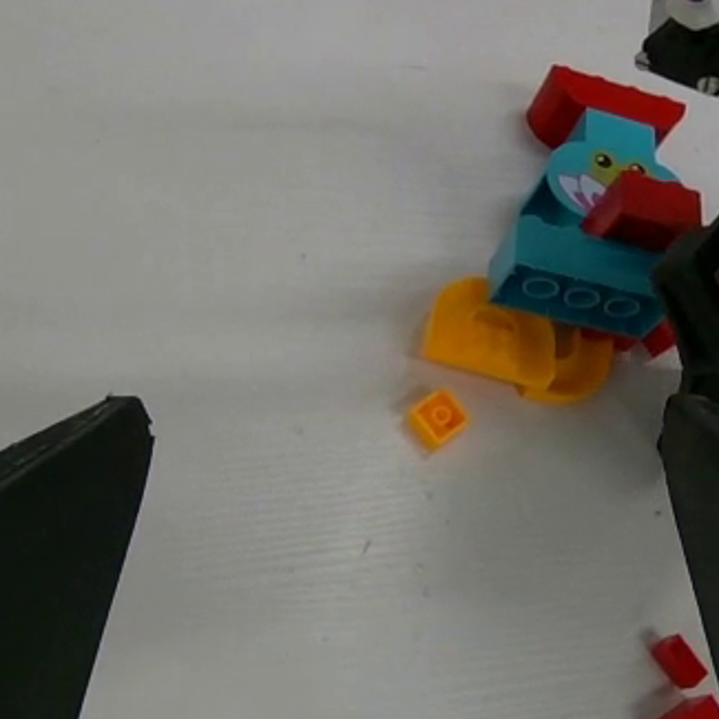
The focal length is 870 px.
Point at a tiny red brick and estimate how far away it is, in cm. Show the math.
Position in the image: (680, 662)
Edge pixels: (661, 639), (697, 684)
Size in the image = √((697 - 661)² + (684 - 639)²) = 58 px
Actual size ≈ 1.8 cm
Depth = focal length · actual size / size in the image = 870 · 1.8 / 58 = 27.0 cm
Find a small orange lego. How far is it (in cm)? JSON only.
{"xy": [434, 417], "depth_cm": 30.0}
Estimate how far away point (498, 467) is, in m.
0.31
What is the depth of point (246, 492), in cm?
28.1
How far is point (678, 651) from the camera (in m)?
0.29
